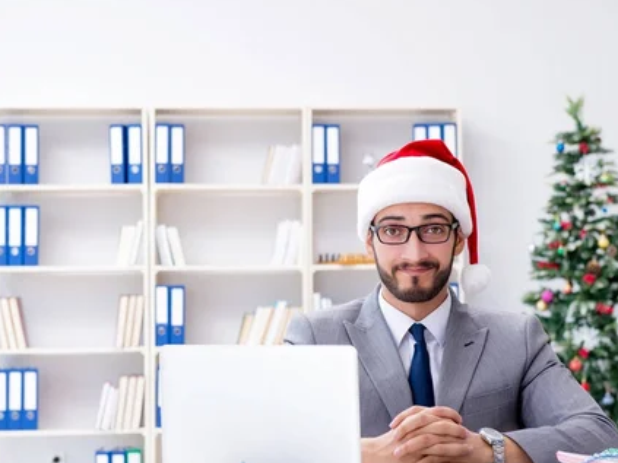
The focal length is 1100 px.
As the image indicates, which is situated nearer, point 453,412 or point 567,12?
point 453,412

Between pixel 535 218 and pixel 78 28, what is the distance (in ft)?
8.09

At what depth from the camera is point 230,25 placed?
5.51 m

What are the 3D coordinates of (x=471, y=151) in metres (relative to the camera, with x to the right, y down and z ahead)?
(0.81, -0.40, 5.52)

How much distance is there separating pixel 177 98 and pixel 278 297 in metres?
1.10

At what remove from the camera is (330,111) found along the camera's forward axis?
5.37 m

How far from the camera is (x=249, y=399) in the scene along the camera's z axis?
175 cm

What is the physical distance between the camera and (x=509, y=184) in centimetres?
552

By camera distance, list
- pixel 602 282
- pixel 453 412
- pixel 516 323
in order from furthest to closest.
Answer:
pixel 602 282 → pixel 516 323 → pixel 453 412

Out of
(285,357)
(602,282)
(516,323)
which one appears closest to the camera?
(285,357)

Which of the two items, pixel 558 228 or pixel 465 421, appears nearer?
pixel 465 421

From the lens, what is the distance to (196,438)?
178 cm

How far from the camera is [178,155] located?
5.21 meters

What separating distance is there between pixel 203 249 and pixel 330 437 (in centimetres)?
378

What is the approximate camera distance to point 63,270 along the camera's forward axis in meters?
5.17

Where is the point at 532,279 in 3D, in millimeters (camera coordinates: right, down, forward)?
(1044, 225, 5128)

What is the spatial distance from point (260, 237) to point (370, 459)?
341 cm

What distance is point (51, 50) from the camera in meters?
5.48

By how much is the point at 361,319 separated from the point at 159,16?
3.22 metres

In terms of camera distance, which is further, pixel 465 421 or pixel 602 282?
pixel 602 282

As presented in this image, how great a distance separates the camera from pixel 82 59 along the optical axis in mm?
5478

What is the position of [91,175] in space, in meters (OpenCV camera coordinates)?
(-1.08, -0.27, 5.47)

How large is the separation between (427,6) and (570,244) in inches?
56.9
